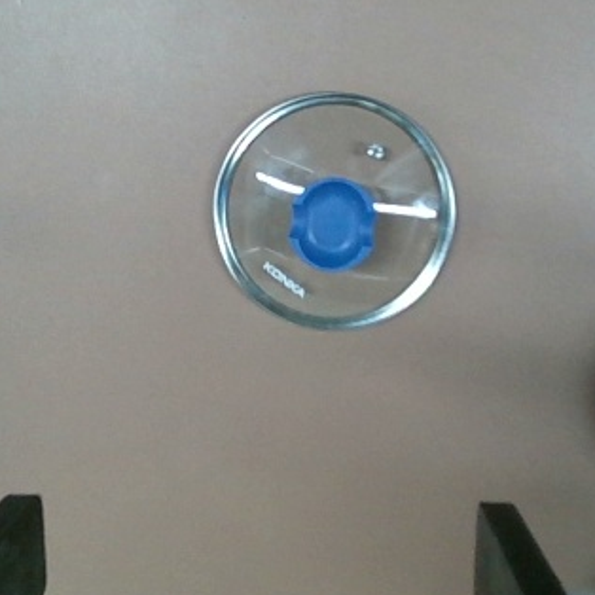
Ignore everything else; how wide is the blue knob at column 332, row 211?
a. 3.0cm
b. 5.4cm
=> b. 5.4cm
